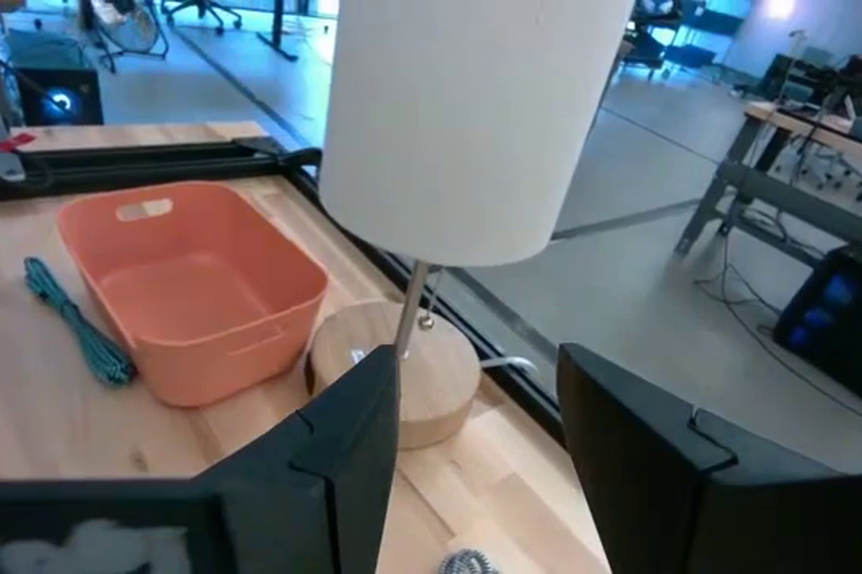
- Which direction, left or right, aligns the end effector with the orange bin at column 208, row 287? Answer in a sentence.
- Pretty sure it's left.
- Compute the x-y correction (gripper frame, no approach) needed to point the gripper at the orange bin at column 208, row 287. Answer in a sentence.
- Move 0.228 m to the left and 0.117 m down.
